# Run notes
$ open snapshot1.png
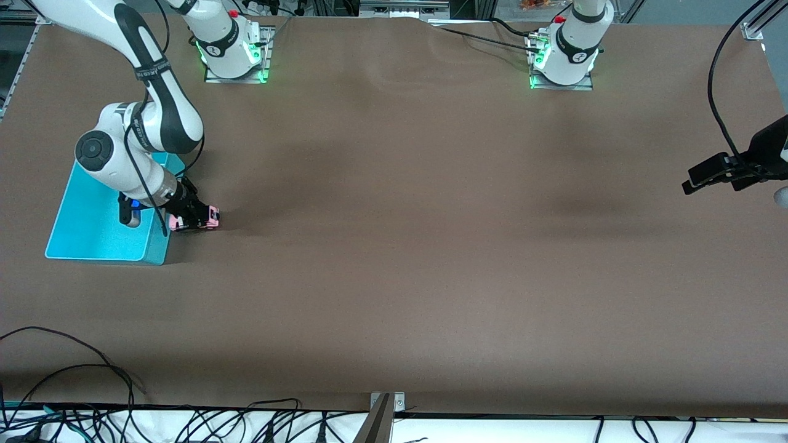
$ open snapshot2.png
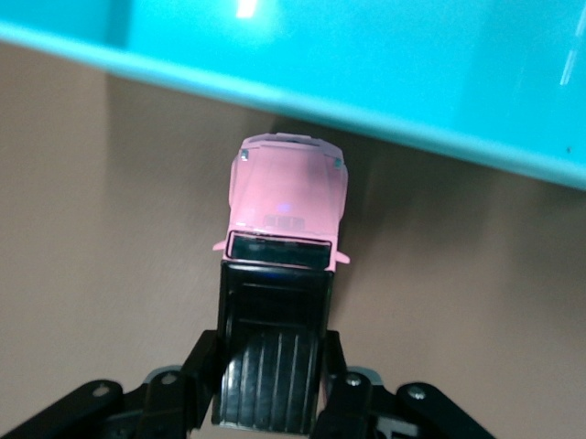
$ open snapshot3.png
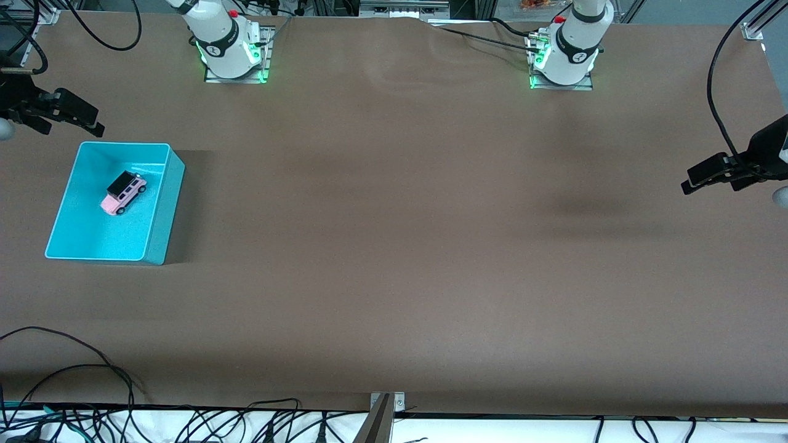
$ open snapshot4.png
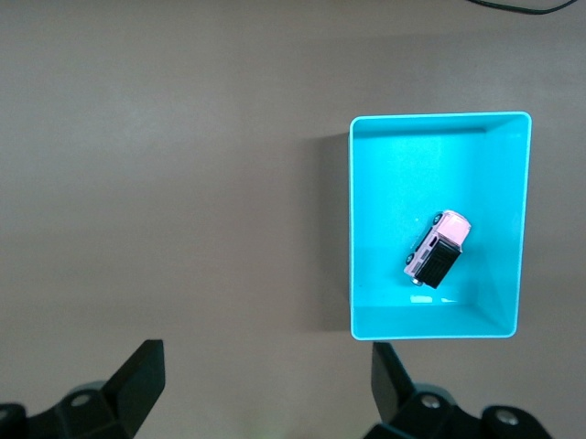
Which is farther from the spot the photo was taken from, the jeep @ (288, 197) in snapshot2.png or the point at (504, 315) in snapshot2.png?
The point at (504, 315) in snapshot2.png is deeper.
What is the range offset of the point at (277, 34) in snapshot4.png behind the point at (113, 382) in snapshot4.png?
The gap is 16.1 inches.
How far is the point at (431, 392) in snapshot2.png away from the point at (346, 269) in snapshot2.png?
Just about 3.5 inches.
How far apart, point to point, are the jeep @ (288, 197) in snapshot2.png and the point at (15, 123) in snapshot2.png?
Looks like 5.9 inches.
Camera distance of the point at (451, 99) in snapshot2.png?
Maybe 6.9 inches.
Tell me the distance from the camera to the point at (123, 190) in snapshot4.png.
Its depth is about 22.5 inches.
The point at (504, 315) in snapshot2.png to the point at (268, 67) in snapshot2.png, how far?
The distance is about 7.1 inches.
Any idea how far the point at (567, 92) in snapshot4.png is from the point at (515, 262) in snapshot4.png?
10.6 inches
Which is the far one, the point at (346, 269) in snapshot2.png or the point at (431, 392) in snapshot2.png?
the point at (346, 269) in snapshot2.png
